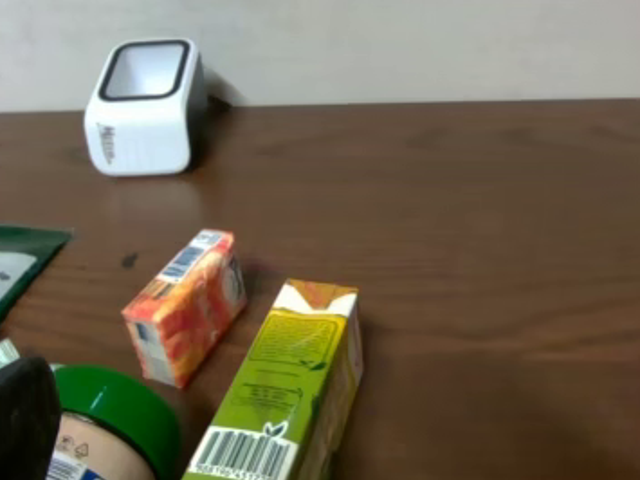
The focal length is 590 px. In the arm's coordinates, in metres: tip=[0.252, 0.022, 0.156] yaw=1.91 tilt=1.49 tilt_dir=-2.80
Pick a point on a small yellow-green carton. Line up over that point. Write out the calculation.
Small yellow-green carton: pixel (262, 461)
Where the gripper would land: below the picture
Error right in the picture ≈ -0.037 m
Error up in the picture ≈ 0.066 m
Picture right, in the arm's axes = (cos(yaw), sin(yaw)) = (cos(1.91), sin(1.91)) = (-0.333, 0.943)
Picture up, in the arm's axes = (-sin(yaw), cos(yaw)) = (-0.943, -0.333)
Move = error right × picture right + error up × picture up = -0.037 × (-0.333, 0.943) + 0.066 × (-0.943, -0.333) = (-0.050, -0.057) m
Goal = tip + move = (0.252, 0.022) + (-0.050, -0.057) = (0.202, -0.035) m
Length of the move = √((-0.050)² + (-0.057)²) = 0.076 m
Already lined up (within 0.02 m)? 0.076 ≥ 0.02, so no
